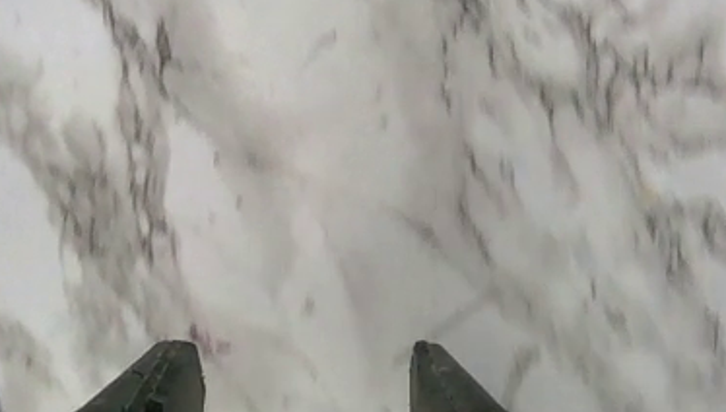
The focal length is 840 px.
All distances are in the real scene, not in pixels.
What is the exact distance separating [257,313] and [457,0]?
0.096m

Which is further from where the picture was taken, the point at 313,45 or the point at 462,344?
the point at 313,45

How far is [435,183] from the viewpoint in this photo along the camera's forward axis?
0.693ft

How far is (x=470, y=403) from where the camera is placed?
0.110 metres

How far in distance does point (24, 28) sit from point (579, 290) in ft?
0.639

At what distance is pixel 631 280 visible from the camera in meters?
0.190

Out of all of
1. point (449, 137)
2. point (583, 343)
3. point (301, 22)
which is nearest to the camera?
point (583, 343)

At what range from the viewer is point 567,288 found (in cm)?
19.5

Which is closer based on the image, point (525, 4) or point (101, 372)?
point (525, 4)

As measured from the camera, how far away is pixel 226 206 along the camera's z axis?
9.18 inches

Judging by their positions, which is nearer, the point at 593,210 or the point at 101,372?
the point at 593,210

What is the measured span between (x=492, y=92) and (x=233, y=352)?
0.315 ft

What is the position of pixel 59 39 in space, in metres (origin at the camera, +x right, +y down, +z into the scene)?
(-0.097, -0.053, 0.267)

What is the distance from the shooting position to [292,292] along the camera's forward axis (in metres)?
0.221

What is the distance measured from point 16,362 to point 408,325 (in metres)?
0.128

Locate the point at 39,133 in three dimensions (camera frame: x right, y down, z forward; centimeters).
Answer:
(-10.2, -2.3, 26.4)

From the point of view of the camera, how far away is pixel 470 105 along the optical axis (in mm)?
211

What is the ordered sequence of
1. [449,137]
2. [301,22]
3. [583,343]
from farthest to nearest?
[301,22] > [449,137] > [583,343]

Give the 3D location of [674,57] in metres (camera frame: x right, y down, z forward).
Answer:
(0.070, -0.033, 0.195)

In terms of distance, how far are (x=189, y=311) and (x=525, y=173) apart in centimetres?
9.9

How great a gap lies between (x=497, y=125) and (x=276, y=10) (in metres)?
0.073

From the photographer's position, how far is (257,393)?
0.221 metres

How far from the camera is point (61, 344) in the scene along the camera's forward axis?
0.248 m
